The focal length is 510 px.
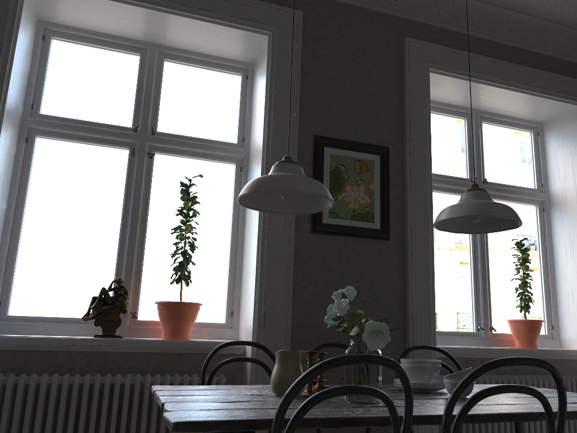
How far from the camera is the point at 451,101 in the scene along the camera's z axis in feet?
12.9

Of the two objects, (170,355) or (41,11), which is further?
(41,11)

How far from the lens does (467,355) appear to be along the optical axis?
3.37 meters

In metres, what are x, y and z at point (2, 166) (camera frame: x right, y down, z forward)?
(-1.48, -0.26, 2.70)

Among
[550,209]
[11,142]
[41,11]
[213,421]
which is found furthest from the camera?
[550,209]

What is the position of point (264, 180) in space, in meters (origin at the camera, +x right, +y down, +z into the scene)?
(-0.09, -0.13, 1.85)

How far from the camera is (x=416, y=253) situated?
3.15 meters

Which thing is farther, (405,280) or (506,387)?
(405,280)

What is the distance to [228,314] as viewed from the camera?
3.15 metres

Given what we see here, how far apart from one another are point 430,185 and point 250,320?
1.46 m

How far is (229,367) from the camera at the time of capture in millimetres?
2918

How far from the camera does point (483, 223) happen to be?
2.39 m

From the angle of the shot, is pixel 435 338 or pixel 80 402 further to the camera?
pixel 435 338

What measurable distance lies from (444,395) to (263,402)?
0.83 metres

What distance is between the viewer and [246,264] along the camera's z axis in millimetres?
3105

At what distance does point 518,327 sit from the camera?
11.8ft

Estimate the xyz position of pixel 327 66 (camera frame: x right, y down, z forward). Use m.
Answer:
(0.25, -0.97, 3.27)

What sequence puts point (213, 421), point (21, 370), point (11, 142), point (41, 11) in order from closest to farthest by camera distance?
point (213, 421) → point (21, 370) → point (11, 142) → point (41, 11)

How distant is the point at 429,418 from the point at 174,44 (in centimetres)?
275

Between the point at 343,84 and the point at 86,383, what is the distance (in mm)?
2284

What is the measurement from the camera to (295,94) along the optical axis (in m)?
3.12

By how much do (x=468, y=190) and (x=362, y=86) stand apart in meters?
1.34
